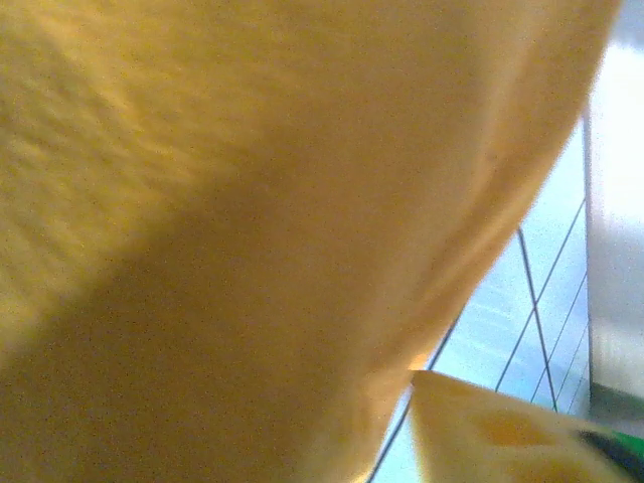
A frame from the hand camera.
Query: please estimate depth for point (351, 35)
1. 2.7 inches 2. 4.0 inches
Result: 2. 4.0 inches
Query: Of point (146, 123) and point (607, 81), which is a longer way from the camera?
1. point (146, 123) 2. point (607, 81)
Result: 2. point (607, 81)
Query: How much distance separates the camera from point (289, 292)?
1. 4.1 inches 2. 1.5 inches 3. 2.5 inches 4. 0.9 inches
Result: 1. 4.1 inches
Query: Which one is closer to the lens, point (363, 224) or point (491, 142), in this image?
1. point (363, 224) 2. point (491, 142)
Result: 1. point (363, 224)
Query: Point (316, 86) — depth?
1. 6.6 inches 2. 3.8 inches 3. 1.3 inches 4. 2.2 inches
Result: 2. 3.8 inches
